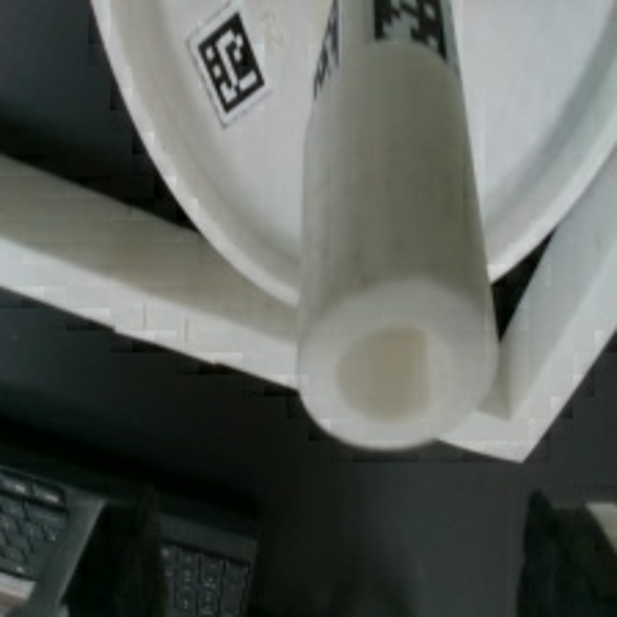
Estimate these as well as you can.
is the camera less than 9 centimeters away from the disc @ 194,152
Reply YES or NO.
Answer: NO.
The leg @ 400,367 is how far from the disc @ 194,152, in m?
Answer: Estimated: 0.121 meters.
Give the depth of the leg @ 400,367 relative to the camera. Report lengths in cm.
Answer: Maybe 10.7 centimeters.
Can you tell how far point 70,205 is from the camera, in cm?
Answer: Approximately 20.8 centimeters.
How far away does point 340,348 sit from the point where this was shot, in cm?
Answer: Its depth is about 8.9 centimeters.
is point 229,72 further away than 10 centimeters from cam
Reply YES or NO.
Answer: YES.
